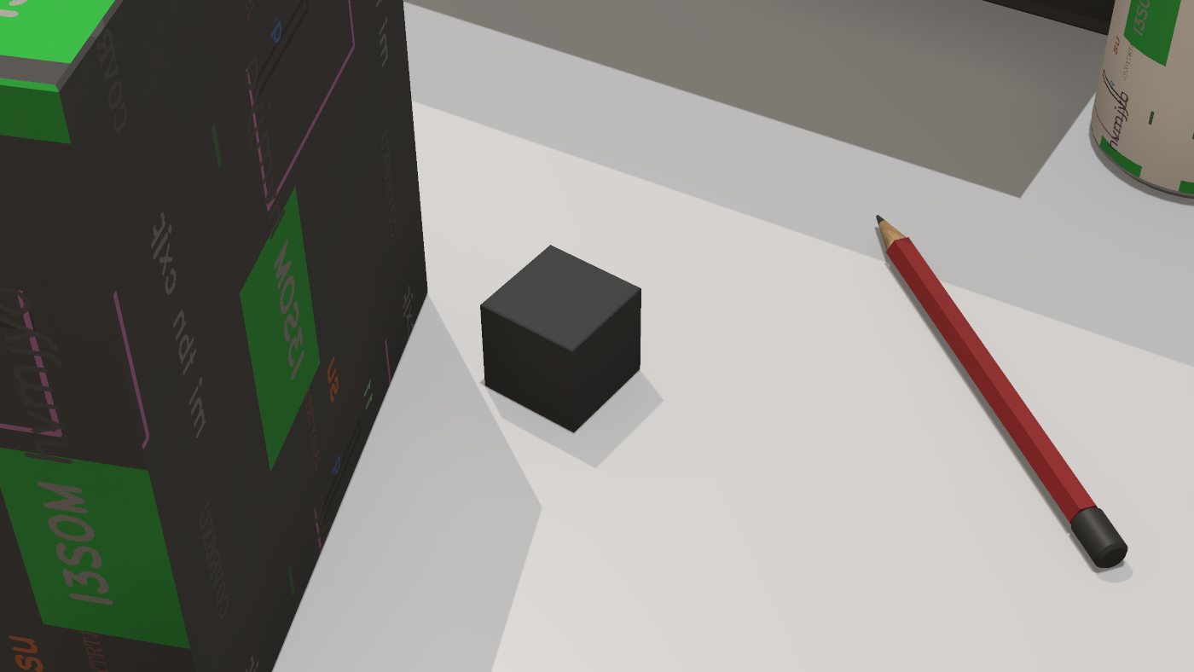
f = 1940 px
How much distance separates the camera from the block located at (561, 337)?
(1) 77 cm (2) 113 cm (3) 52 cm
3
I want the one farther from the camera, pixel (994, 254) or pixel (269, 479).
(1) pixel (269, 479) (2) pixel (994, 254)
2
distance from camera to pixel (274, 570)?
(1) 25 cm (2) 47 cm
2
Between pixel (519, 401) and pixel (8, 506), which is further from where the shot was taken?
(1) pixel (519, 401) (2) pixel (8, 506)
1
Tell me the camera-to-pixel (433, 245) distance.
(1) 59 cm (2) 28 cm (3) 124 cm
1
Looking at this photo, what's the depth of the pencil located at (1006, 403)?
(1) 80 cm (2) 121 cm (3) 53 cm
3
